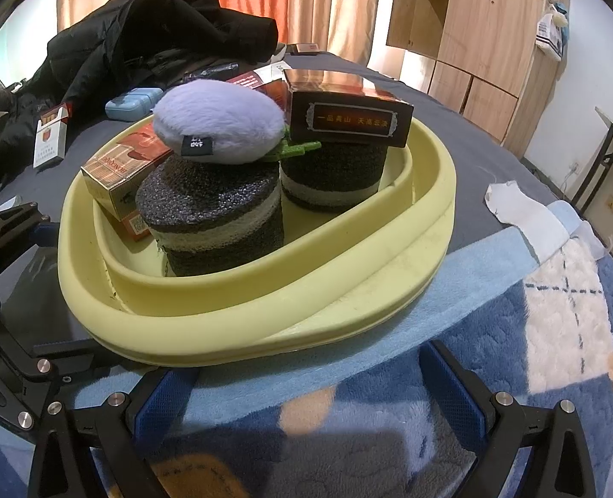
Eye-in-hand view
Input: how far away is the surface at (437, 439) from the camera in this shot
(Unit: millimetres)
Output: 78 millimetres
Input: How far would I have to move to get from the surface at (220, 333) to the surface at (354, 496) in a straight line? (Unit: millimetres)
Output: 78 millimetres
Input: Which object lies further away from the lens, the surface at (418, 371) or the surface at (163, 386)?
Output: The surface at (418, 371)
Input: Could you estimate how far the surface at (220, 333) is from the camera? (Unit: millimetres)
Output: 64 millimetres
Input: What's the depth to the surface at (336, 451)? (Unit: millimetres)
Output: 77 millimetres
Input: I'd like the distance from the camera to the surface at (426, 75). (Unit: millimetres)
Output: 1569 millimetres
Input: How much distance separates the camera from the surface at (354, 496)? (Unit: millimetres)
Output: 65 millimetres
